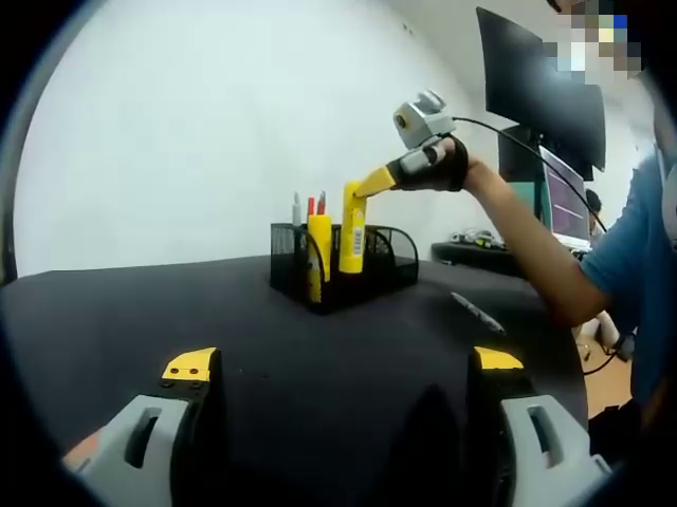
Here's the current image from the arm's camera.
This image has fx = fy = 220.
(1) What distance is pixel (268, 104) from the camera at in cm? Return JSON.
Solution: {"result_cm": 52.8}
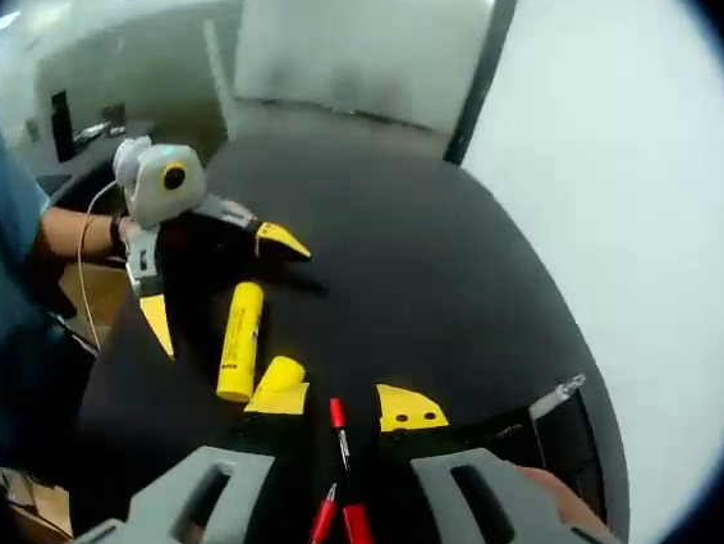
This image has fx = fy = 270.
(2) What distance is pixel (422, 233) from the camera at in cm? Return JSON.
Solution: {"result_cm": 43.4}
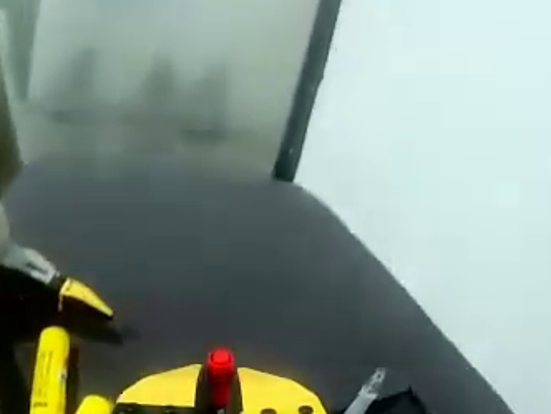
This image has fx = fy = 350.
(3) What distance is pixel (117, 175) from the camera at in cm? Return JSON.
Solution: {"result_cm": 70.1}
